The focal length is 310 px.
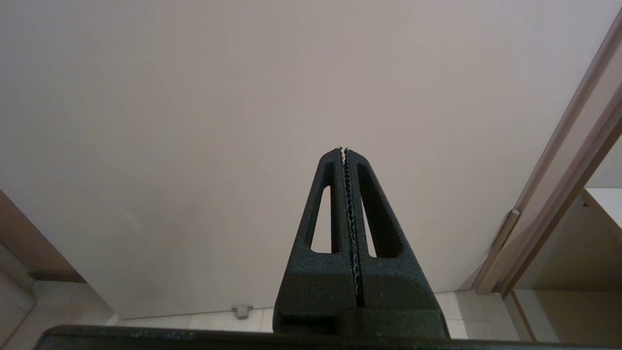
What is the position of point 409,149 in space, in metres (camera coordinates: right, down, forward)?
(0.137, -0.036, 0.437)

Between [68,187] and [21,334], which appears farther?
[21,334]

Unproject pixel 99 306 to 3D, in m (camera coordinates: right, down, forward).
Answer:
(-0.605, 0.371, 0.877)

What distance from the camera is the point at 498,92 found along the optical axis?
0.385 meters

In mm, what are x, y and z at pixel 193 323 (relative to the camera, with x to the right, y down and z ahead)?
(-283, 351, 739)

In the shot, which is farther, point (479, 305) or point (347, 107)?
point (479, 305)

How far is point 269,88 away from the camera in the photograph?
1.163 ft

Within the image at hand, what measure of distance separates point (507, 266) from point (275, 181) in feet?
1.960

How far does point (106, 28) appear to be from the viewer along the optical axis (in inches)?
11.71

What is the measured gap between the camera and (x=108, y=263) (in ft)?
1.849

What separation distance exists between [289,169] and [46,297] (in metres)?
0.949

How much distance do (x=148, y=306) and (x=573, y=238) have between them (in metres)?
0.917

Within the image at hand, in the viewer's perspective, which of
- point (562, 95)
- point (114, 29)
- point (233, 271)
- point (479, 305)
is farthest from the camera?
point (479, 305)

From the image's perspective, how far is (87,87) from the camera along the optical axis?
1.100ft

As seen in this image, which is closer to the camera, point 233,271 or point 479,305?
point 233,271

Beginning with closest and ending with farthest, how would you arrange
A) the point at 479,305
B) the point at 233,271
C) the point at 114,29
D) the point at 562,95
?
the point at 114,29 < the point at 562,95 < the point at 233,271 < the point at 479,305

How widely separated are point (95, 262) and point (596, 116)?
0.824 meters

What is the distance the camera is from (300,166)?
44.2 centimetres

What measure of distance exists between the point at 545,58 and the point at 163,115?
0.452m

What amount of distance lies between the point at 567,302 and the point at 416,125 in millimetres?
685

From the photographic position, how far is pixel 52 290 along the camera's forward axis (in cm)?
91.6

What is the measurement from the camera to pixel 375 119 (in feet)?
1.303

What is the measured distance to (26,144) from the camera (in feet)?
1.240
